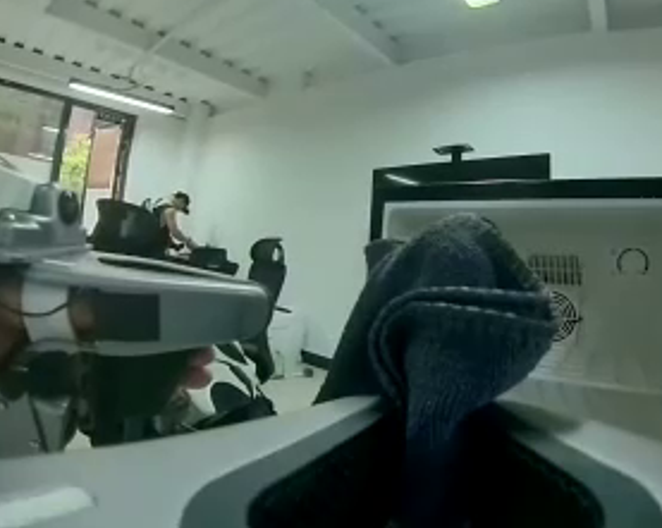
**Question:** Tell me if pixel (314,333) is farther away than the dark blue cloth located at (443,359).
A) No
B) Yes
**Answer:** B) Yes

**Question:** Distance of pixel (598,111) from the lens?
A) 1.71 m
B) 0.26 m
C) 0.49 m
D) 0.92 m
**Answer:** A) 1.71 m

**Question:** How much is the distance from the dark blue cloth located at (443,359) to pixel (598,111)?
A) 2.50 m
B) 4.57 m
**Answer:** A) 2.50 m

